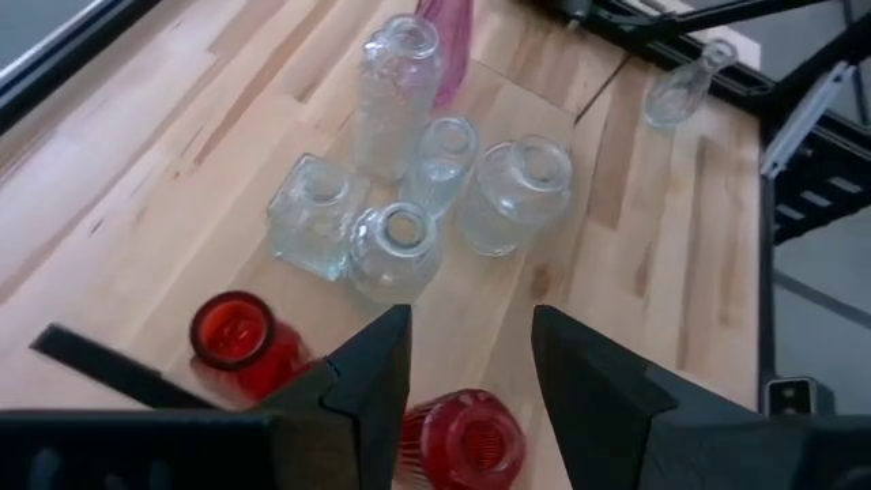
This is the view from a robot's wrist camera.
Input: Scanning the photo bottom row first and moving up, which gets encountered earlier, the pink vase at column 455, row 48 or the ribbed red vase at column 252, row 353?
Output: The ribbed red vase.
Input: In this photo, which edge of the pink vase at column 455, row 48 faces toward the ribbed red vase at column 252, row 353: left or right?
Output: Left.
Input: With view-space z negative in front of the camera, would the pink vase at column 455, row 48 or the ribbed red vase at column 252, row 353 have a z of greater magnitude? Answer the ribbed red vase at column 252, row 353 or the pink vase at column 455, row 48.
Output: The pink vase.
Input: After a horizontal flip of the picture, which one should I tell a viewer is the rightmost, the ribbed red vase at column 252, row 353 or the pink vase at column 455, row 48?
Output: The ribbed red vase.
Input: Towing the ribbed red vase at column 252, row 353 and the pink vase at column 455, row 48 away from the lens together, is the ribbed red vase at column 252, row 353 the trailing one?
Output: Yes.
